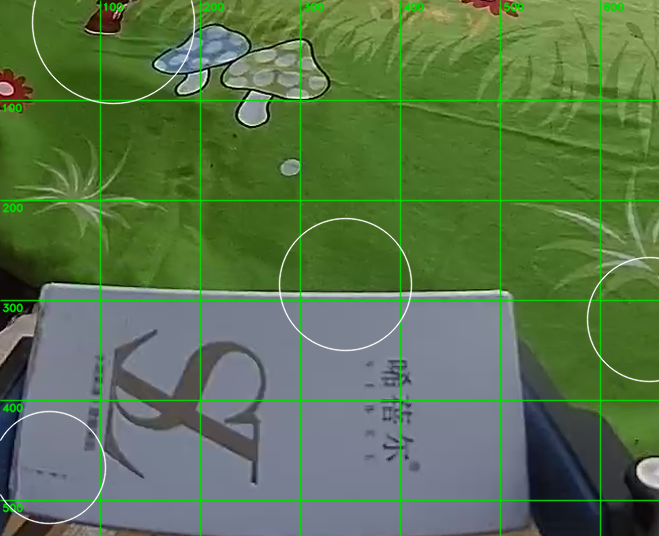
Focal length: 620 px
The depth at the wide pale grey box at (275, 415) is 9.4 cm.
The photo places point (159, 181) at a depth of 27.7 cm.
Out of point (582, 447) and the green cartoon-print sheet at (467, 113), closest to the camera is point (582, 447).
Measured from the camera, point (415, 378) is 9.7 cm away.
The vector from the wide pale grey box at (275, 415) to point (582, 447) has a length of 4.7 cm.
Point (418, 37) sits 32.2 cm from the camera.
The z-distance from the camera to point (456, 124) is 28.6 cm.
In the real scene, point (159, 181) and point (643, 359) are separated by 22.2 cm, point to point.
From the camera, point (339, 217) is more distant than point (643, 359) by 4.4 cm.
